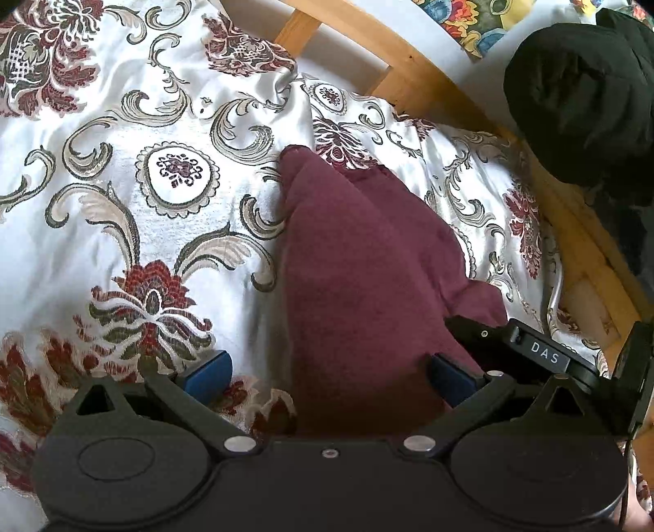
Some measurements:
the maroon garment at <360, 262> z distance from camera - 16.9 cm
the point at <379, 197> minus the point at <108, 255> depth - 13.3 cm
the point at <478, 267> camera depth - 35.7 cm
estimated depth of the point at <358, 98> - 41.5 cm
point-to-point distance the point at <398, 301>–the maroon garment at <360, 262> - 3.0 cm
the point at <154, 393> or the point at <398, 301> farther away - The point at <398, 301>
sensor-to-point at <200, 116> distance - 23.1 cm
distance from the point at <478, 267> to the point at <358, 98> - 31.0 cm
